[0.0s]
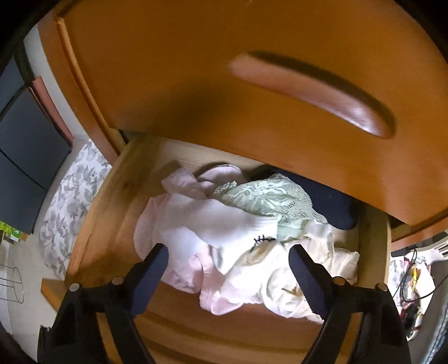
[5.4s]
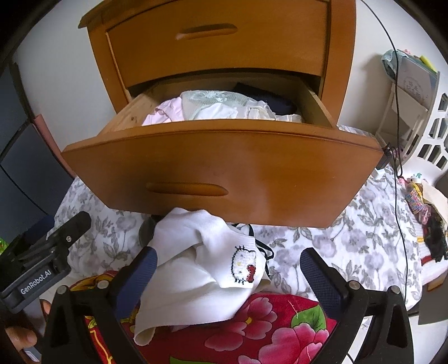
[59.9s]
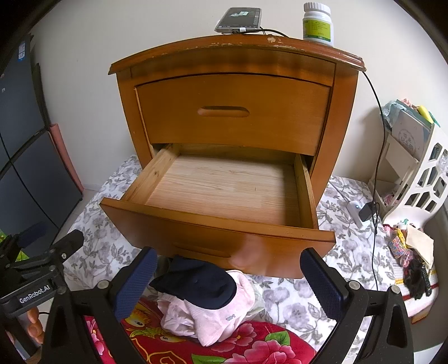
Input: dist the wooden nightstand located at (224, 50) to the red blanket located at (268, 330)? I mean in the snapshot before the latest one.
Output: About 368 mm, straight-line.
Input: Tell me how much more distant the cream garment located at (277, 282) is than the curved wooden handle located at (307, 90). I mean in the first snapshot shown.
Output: Around 88 mm, I think.
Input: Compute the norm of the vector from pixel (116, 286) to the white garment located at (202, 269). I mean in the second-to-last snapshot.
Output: Just about 122 mm.
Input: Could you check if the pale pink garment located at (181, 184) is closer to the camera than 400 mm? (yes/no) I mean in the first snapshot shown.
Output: Yes.
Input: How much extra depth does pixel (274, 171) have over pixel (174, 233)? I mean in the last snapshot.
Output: By about 193 mm.
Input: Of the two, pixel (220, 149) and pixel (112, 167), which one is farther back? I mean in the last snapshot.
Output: Pixel (112, 167), it's more distant.
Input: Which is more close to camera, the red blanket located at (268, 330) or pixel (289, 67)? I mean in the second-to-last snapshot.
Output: The nearer one is the red blanket located at (268, 330).
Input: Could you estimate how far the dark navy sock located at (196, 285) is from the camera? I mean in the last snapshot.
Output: 245 mm or so.
